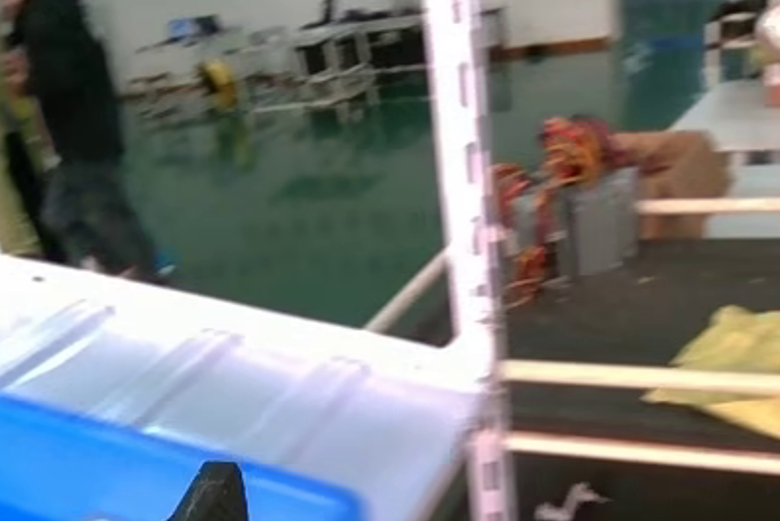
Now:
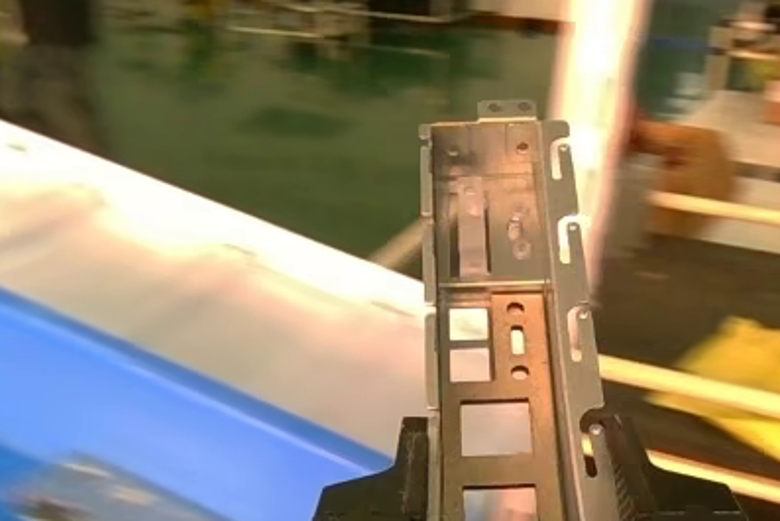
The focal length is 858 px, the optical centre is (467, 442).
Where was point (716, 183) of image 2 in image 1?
[704, 181]
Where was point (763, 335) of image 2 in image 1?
[746, 319]
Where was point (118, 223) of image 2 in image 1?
[122, 326]
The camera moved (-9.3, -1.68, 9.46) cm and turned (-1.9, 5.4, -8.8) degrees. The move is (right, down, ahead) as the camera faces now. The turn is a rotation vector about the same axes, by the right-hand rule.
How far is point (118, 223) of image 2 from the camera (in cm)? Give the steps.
In image 1: (122, 326)
Lens distortion: small
Corrected for the turn = (122, 326) rotated by (1.9, -5.4, 8.8) degrees = (47, 231)
Shift in x = 47 - 118 = -71 px
Pixels from centre = 47 - 467 = -420 px
Depth = (focal length · move right - pixels from centre · move ahead) / shift = (858 · (-9.3) - (-420) · 9.46) / (-71) = (-7979.4 - (-3973.2)) / (-71) = -4006.2 / (-71) = 56.4 cm
